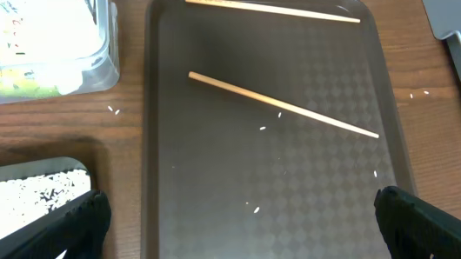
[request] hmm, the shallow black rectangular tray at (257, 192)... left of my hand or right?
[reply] Right
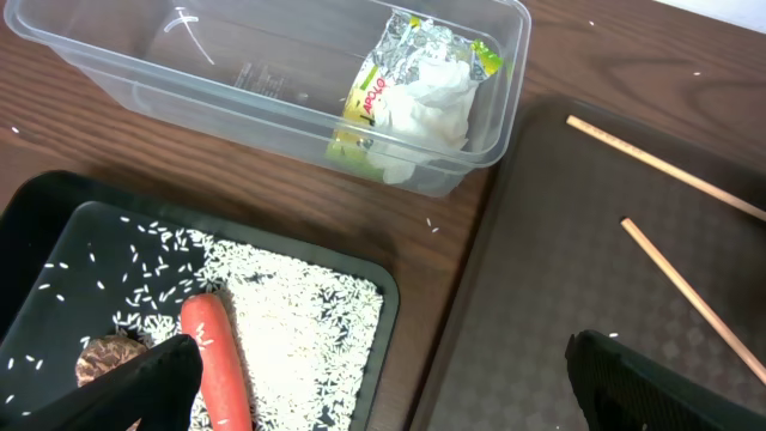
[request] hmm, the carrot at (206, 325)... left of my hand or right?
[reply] Left
